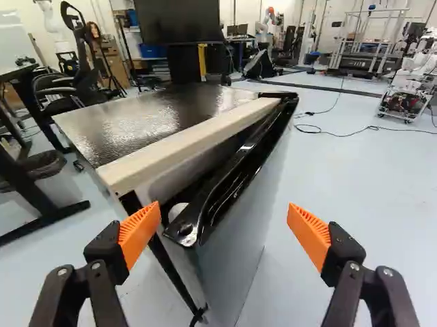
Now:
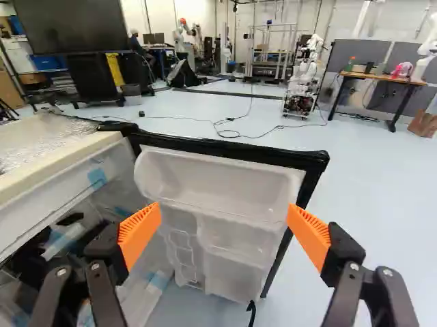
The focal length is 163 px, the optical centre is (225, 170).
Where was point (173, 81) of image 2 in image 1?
[249, 72]
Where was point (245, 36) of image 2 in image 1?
[336, 24]
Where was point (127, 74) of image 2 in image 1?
[212, 64]
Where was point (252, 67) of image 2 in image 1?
[340, 58]
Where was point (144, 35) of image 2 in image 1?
[228, 27]
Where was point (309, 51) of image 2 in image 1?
[432, 40]
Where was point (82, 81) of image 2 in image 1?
[176, 69]
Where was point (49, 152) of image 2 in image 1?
[237, 107]
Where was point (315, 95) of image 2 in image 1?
[429, 95]
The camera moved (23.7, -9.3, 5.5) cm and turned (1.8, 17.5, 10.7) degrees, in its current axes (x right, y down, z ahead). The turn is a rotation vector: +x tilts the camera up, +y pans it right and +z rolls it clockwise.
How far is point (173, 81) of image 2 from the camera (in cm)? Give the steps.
In image 1: (249, 72)
Lens distortion: small
With the camera's turn undone = (249, 72) rotated by (-1.8, -17.5, -10.7) degrees = (181, 79)
Disparity in x = 181 - 173 = 8 px, too small to triangulate
Depth ≈ 484.0 cm
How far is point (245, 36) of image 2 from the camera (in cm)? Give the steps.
In image 1: (336, 24)
Lens distortion: too large to triangulate
Depth ≈ 764.6 cm
